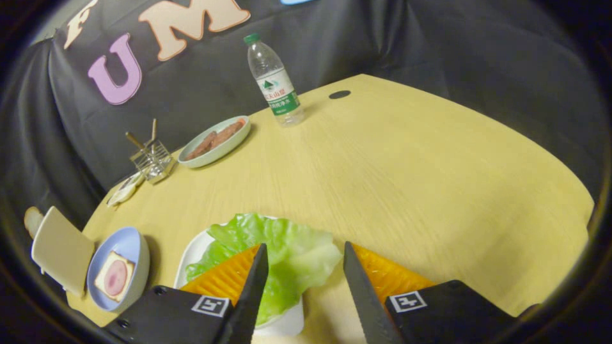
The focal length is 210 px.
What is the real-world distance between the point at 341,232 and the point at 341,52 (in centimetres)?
69.2

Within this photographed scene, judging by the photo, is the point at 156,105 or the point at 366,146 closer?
the point at 366,146

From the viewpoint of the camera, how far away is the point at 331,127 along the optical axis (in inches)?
14.76

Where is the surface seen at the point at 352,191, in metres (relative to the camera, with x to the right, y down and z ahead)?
(0.051, 0.025, 0.226)

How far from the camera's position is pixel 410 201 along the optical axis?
18.3 centimetres

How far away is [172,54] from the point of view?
0.534 metres

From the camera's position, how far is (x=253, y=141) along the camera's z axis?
1.493 feet

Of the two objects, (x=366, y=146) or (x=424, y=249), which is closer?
(x=424, y=249)

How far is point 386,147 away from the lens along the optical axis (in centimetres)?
26.8

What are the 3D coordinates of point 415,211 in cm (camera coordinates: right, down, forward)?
(10.1, 4.2, 17.2)

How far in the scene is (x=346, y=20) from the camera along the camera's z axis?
0.528 m

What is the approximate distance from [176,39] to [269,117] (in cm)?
53.7

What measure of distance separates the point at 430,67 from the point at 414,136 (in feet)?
2.053

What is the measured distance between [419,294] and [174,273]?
27.3cm

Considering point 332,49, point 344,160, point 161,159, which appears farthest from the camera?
point 332,49

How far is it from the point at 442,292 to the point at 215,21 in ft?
2.889

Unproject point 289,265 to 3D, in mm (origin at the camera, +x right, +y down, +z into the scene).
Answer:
(-13, 83, 148)

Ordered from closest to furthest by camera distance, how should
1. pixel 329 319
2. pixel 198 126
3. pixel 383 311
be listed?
pixel 383 311, pixel 329 319, pixel 198 126

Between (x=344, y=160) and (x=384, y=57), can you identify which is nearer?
(x=344, y=160)

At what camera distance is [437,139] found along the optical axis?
23.8 cm

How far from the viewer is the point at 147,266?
0.636 feet

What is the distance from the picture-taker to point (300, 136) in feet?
1.278

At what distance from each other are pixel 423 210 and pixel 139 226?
1.621ft
